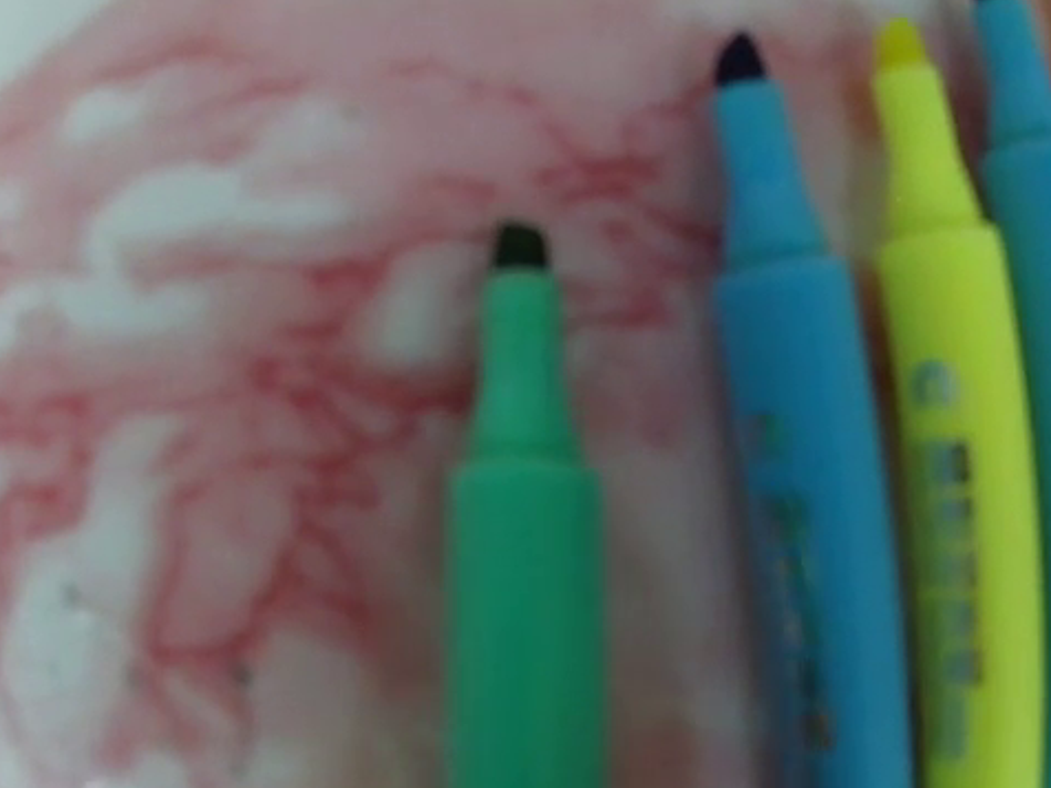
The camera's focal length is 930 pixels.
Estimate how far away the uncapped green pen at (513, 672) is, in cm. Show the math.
Actual size ≈ 1.5 cm
Edge pixels: (444, 672), (608, 672)
Size in the image = 608 - 444 = 164 px
Distance from the camera = focal length * actual size / size in the image = 930 * 1.5 / 164 = 8.5 cm
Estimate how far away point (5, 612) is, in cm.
9.3
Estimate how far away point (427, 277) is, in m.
0.097
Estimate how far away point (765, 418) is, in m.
0.089
